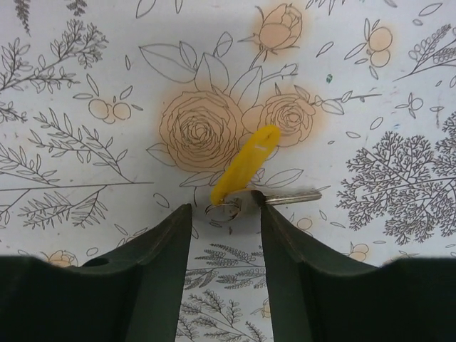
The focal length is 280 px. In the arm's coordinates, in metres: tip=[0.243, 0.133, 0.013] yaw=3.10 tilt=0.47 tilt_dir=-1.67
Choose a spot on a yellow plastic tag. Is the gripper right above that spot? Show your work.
Yellow plastic tag: pixel (263, 142)
Going straight down, the gripper lands at: (225, 206)
Error right in the picture ≈ 0.018 m
Error up in the picture ≈ 0.038 m
Picture right, in the arm's axes = (cos(yaw), sin(yaw)) = (cos(3.10), sin(3.10)) = (-0.999, 0.042)
Picture up, in the arm's axes = (-sin(yaw), cos(yaw)) = (-0.042, -0.999)
Move = error right * picture right + error up * picture up = 0.018 * (-0.999, 0.042) + 0.038 * (-0.042, -0.999) = (-0.020, -0.037) m
Target = tip + move = (0.243, 0.133) + (-0.020, -0.037) = (0.223, 0.096) m
Distance to move = sqrt((-0.020)^2 + (-0.037)^2) = 0.042 m
Lined up (within 0.02 m)? 0.042 >= 0.02, so no
